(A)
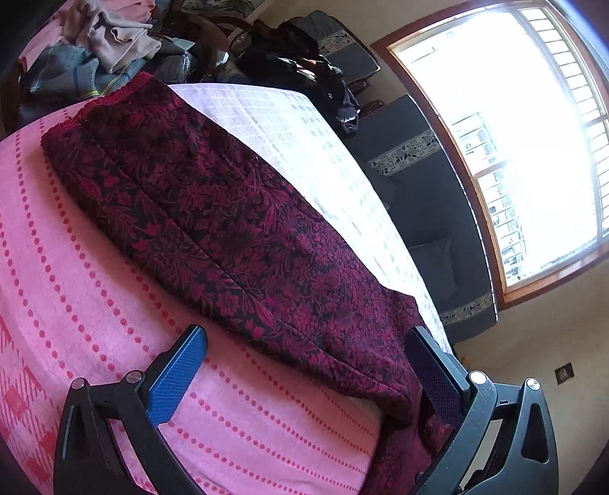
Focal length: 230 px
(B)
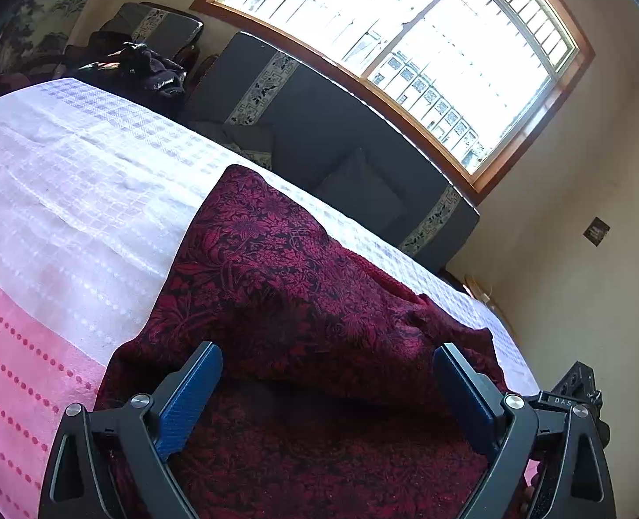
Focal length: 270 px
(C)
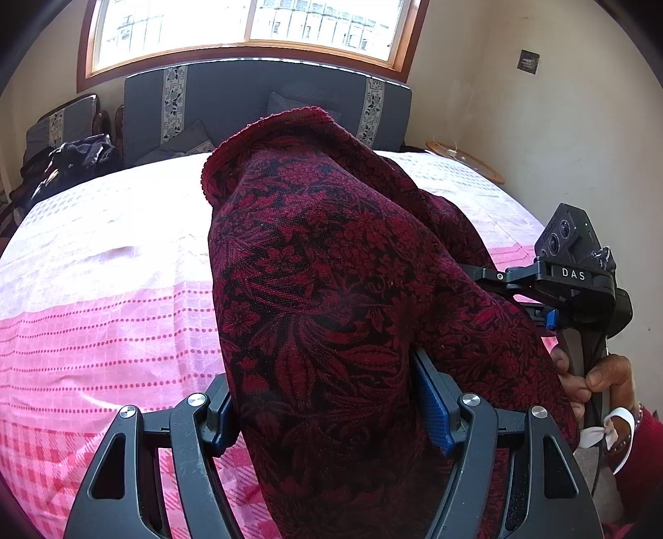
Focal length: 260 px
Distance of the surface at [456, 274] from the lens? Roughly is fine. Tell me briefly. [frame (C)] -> It's roughly 13 cm from the lens.
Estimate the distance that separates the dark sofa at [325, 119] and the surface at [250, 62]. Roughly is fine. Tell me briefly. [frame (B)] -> Just about 43 cm.
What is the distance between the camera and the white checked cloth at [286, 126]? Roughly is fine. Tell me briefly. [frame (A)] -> The camera is 26 cm from the white checked cloth at [286, 126].
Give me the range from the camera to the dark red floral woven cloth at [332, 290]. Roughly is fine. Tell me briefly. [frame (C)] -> Close to 9 cm.
